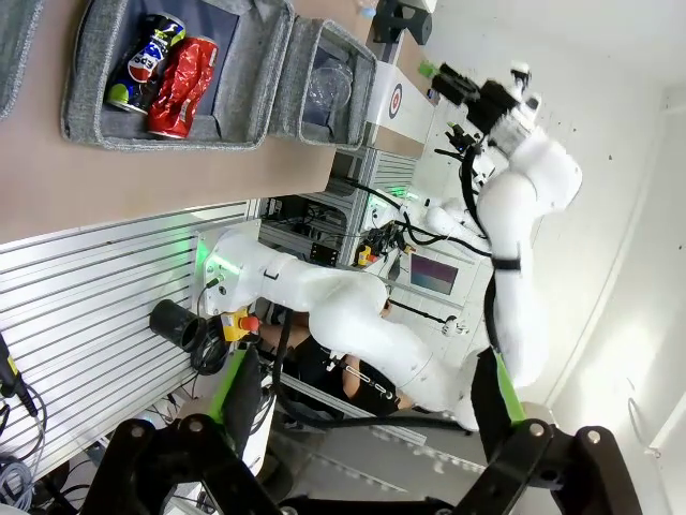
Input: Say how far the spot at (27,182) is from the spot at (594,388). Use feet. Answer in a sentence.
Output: The distance separating the spot at (27,182) and the spot at (594,388) is roughly 10.8 ft.
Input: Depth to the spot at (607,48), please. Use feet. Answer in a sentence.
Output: From the lens, the spot at (607,48) is about 7.7 ft away.
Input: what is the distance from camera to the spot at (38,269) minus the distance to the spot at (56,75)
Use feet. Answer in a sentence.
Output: How much farther the spot at (38,269) is than the spot at (56,75) from the camera: 0.6 ft.
